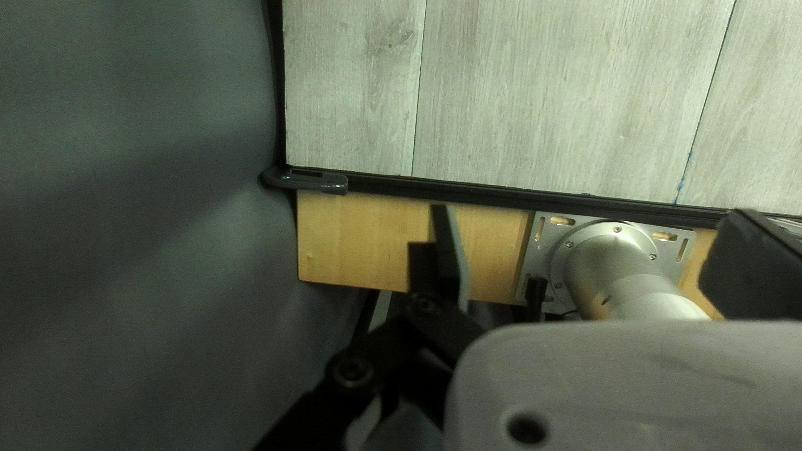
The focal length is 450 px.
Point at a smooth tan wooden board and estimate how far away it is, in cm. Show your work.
Pixel: (352, 39)
Edges: (285, 87), (417, 87)
Size in the image = 417 - 285 = 132 px
True size ≈ 15.3 cm
Distance from the camera = focal length · true size / size in the image = 450 · 15.3 / 132 = 52.2 cm
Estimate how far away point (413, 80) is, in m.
0.506
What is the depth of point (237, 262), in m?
0.461
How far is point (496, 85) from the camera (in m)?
0.497
